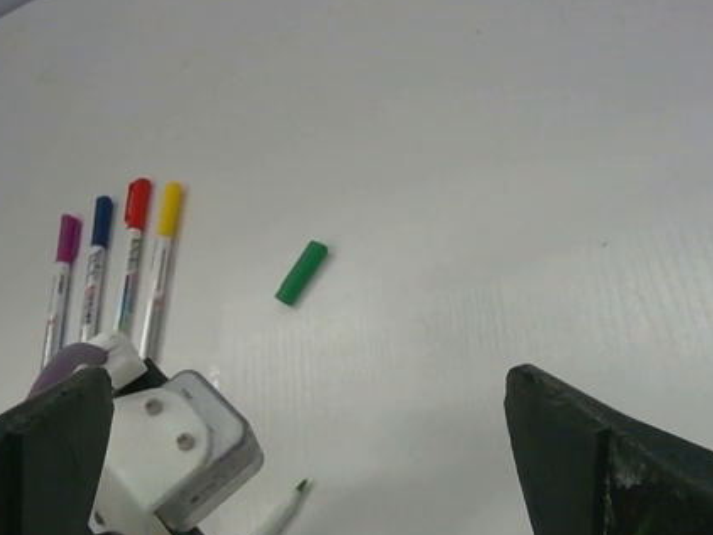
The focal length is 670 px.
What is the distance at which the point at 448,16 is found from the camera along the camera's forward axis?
431 mm

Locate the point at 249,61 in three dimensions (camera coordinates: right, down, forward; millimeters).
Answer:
(-80, -151, 494)

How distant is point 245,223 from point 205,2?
22.3 centimetres

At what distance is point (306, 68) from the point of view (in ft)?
1.530

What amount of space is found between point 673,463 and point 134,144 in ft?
1.612

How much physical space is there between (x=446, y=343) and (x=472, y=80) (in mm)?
162

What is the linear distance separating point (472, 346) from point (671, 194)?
4.70 inches

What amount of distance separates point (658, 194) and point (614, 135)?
4.1 centimetres

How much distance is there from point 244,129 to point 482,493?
29.4cm

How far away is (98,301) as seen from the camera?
0.460 metres

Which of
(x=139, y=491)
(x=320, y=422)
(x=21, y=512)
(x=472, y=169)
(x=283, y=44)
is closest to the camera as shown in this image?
(x=21, y=512)

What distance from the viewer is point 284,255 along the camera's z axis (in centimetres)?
41.1

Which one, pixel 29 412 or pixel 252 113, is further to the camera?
pixel 252 113

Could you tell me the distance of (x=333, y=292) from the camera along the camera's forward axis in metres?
0.386

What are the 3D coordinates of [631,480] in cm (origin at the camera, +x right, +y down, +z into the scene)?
(3.8, 2.9, 9.2)

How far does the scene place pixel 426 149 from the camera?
0.398 m

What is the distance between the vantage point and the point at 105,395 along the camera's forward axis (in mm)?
142

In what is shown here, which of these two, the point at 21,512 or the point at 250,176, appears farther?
the point at 250,176

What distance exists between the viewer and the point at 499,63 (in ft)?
1.314

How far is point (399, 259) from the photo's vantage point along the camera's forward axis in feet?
1.238

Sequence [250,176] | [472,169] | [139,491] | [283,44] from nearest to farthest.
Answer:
[139,491], [472,169], [250,176], [283,44]

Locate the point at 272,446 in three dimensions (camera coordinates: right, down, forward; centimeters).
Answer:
(-4.7, 10.0, 36.3)

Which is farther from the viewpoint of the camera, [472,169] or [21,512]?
[472,169]
